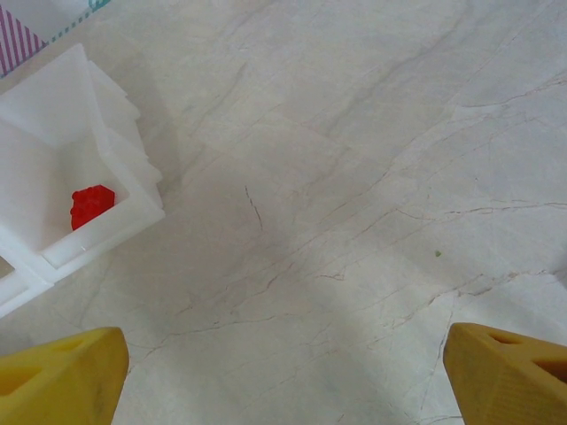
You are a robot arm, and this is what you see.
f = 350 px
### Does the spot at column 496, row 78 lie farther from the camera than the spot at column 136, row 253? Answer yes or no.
no

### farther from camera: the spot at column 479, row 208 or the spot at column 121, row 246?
the spot at column 121, row 246

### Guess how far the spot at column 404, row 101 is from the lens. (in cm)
about 28.2 cm

